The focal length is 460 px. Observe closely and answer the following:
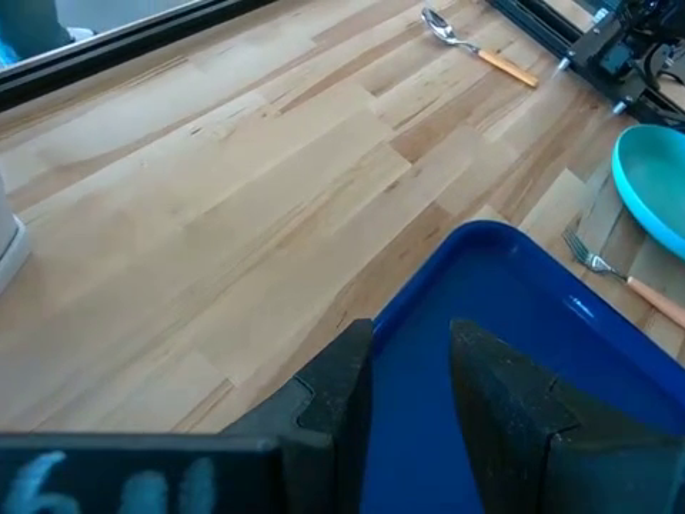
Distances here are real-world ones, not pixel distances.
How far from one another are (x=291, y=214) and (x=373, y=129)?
15.7cm

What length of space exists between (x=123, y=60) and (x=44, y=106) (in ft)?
0.30

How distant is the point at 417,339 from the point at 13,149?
15.18 inches

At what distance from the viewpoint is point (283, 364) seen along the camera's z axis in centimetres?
37.9

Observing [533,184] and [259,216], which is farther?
[533,184]

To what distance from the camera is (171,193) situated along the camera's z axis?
428mm

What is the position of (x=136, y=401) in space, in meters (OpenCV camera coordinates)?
(-0.148, 0.105, 0.341)

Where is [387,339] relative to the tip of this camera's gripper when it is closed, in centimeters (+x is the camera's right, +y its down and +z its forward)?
(2.2, 5.2, 29.7)

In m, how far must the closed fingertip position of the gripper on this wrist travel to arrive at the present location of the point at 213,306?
0.31

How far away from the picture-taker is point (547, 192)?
55.2cm

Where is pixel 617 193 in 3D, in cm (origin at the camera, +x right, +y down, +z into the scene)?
(36.3, -8.4, 58.4)

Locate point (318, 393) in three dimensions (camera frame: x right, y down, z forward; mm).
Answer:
(-3, 20, 69)

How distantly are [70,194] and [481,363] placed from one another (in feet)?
1.37

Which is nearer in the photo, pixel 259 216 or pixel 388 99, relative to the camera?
pixel 259 216

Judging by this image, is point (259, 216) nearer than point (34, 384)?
No

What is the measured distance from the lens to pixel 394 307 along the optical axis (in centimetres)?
40.7

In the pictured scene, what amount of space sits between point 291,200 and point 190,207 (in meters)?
0.09

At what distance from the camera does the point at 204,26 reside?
0.53 metres

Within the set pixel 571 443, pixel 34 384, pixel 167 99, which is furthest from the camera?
pixel 167 99

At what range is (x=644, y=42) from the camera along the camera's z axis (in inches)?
24.91

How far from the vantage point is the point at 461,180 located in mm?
525

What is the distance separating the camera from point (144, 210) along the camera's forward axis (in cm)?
41.4

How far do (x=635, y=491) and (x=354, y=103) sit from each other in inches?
21.18

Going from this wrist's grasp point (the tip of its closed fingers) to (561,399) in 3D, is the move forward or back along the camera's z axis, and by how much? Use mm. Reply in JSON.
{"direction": "back", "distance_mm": 43}

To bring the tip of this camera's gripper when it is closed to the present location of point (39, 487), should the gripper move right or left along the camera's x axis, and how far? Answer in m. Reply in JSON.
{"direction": "left", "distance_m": 0.042}

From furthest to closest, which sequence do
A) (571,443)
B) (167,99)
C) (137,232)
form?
(167,99) > (137,232) > (571,443)

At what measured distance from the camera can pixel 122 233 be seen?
39.9 cm
